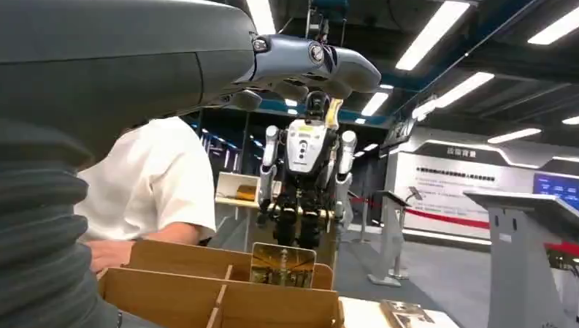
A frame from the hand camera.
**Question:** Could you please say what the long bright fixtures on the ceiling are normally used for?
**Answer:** Lighting the room

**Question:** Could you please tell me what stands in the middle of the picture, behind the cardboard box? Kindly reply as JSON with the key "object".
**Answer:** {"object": "humanoid robot"}

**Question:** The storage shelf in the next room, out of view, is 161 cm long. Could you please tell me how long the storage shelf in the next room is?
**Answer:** The storage shelf in the next room is 161 cm long.

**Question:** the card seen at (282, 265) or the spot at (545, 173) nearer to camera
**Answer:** the card seen at (282, 265)

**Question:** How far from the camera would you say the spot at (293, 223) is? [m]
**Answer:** 2.02 meters

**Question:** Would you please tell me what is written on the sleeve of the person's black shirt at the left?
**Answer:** The person's shirt is actually white, not black, and no writing can be seen on its sleeve.

